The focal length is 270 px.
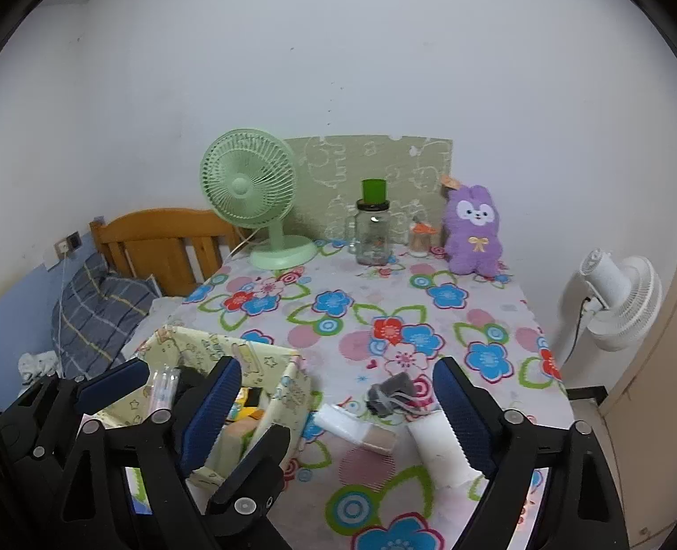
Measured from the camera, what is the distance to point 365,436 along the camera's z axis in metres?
0.256

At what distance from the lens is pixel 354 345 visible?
397 millimetres

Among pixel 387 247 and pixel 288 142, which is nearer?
pixel 387 247

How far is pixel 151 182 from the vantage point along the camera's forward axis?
783 mm

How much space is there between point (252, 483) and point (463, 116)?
2.346 feet

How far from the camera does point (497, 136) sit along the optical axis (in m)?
0.520

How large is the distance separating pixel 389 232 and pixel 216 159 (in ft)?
1.291

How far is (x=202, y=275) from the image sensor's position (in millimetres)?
900

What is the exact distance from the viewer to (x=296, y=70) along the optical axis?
543mm

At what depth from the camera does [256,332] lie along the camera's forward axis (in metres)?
0.432

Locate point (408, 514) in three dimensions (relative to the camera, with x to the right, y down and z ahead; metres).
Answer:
(0.068, 0.226, 0.179)

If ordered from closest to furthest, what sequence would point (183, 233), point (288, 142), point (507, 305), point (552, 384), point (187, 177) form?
point (552, 384) → point (507, 305) → point (288, 142) → point (187, 177) → point (183, 233)

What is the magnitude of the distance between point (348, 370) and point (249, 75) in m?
0.741

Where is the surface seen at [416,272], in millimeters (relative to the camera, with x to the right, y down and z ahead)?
(169, -6, 576)

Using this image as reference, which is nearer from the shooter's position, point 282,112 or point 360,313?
point 360,313

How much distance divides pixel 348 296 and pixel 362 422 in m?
0.269

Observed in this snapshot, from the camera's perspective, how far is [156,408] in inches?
9.27

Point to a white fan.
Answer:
(623,302)

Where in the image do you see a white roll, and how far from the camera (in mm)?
(441, 453), 218 mm

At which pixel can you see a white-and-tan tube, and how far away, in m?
[356, 428], 0.264 m
